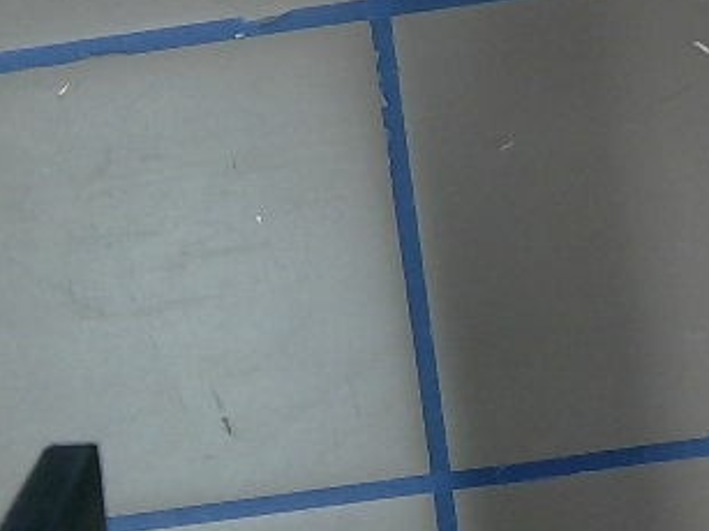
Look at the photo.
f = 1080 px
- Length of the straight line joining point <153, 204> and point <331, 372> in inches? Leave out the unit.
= 4.7
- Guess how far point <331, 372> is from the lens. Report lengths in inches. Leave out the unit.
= 21.3
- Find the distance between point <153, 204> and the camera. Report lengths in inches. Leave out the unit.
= 20.5
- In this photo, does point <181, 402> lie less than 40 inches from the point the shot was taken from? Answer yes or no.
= Yes.
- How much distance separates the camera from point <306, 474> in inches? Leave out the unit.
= 21.7
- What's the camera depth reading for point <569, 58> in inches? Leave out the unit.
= 19.8
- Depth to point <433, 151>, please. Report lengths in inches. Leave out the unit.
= 20.3
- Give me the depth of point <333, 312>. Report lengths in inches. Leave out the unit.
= 21.0
